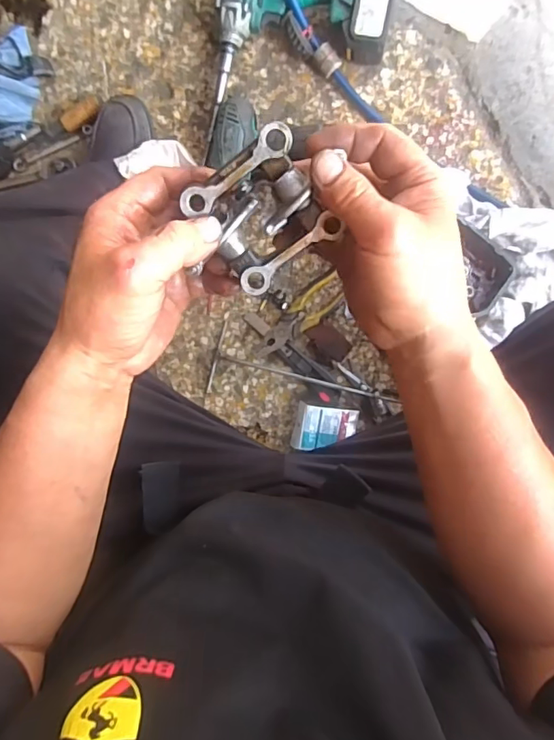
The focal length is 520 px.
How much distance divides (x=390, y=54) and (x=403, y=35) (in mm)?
30

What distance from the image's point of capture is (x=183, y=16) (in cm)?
77.1

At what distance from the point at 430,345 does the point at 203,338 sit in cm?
57.0

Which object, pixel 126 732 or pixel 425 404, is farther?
pixel 425 404

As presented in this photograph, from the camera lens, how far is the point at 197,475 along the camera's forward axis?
0.427 m

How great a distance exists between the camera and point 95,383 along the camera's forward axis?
0.990ft

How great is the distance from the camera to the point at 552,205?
0.748 metres

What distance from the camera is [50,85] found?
797mm

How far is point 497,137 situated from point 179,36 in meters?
0.491

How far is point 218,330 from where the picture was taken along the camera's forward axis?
818mm

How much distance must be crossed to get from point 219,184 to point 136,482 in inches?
9.24

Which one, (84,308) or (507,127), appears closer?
(84,308)

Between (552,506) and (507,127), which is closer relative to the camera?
(552,506)

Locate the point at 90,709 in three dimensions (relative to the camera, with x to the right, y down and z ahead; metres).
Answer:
(-0.077, 0.140, 0.215)

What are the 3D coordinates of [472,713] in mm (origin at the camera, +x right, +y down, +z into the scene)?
(89, 155, 236)

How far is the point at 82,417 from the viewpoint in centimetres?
30.5

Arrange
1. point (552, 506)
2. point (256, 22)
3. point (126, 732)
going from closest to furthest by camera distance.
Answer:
point (126, 732)
point (552, 506)
point (256, 22)

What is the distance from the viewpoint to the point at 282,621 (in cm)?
28.7

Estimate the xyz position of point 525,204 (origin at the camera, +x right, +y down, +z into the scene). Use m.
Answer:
(0.360, -0.241, 0.756)

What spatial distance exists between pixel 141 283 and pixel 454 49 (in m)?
0.702

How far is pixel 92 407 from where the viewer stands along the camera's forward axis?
0.308 m

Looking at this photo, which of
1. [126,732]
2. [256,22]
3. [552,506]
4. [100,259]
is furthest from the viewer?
[256,22]

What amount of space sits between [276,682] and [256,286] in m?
0.210
